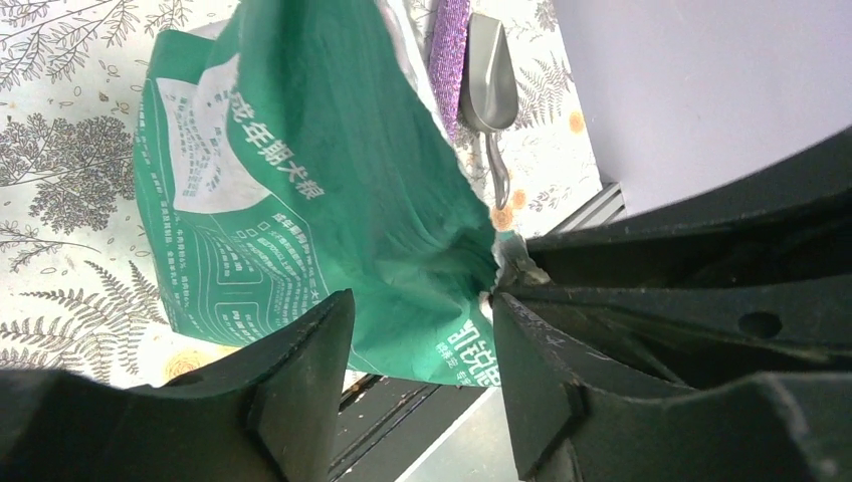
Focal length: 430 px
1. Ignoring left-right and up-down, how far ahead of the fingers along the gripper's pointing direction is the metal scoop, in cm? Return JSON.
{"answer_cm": 41.2}
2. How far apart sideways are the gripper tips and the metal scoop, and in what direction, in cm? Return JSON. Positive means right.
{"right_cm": 7.8}
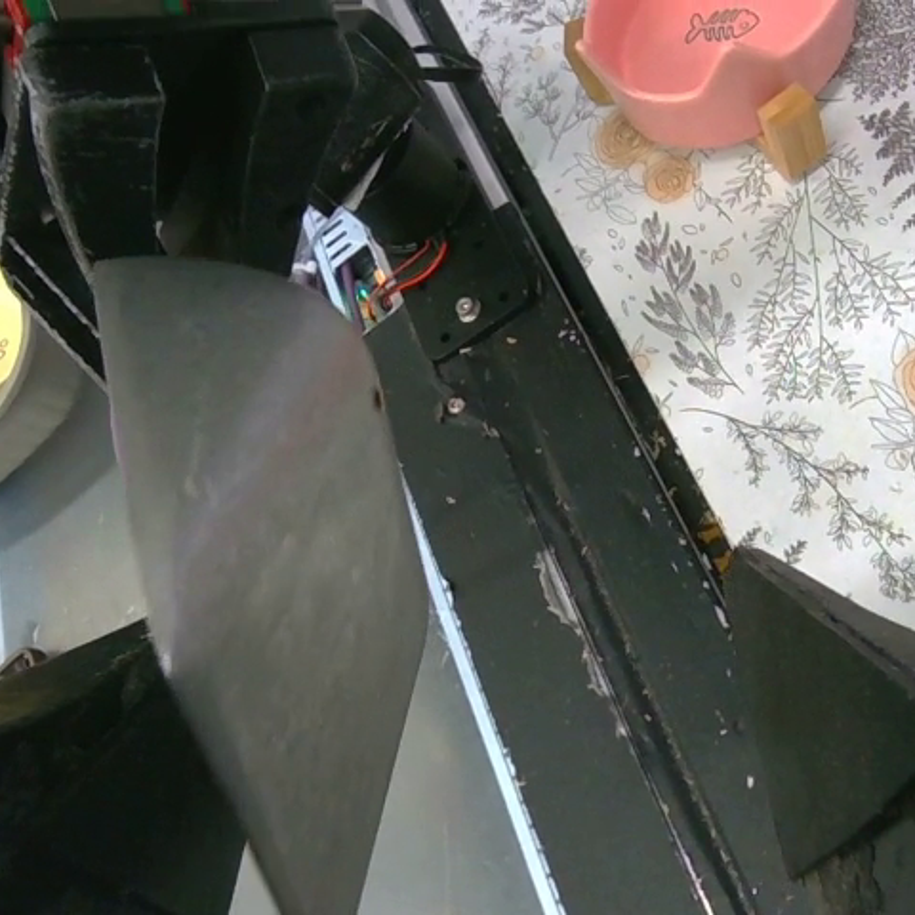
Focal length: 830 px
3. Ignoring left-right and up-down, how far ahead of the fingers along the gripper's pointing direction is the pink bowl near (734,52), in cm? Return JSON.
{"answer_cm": 27.4}
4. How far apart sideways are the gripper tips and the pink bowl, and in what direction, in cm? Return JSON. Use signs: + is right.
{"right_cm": 9.3}
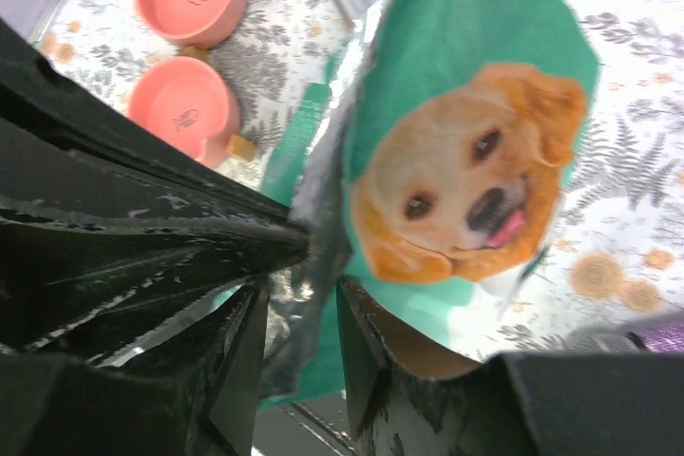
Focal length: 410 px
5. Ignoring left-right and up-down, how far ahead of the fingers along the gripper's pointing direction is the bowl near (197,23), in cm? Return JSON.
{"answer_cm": 41.9}
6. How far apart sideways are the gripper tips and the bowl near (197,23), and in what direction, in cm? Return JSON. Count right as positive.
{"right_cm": -12.6}
